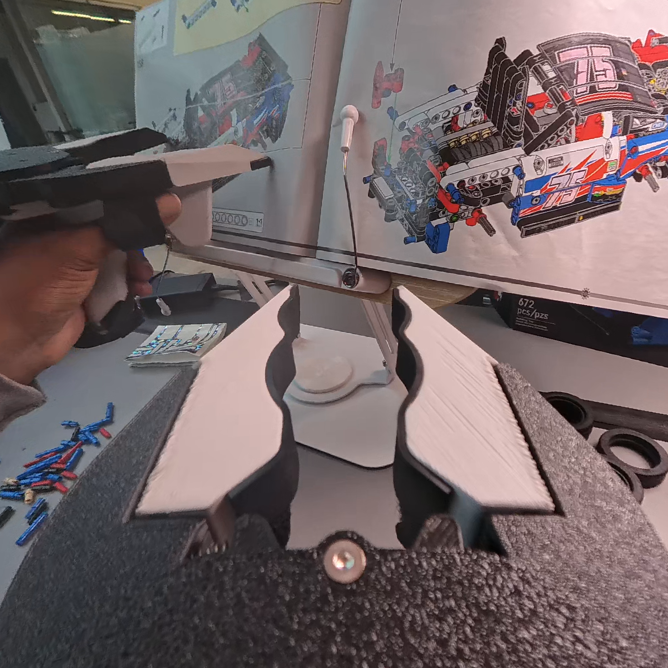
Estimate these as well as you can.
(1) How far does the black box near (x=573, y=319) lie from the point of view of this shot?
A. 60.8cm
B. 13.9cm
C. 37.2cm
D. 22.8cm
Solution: C
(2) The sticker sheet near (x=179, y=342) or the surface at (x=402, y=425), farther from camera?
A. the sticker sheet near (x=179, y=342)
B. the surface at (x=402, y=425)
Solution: A
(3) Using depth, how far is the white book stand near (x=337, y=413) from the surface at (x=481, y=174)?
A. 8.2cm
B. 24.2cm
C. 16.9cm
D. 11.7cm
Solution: B
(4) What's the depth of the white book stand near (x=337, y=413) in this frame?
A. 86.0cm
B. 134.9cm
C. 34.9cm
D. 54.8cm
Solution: C
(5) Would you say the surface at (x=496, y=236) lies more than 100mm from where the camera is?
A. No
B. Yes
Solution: B
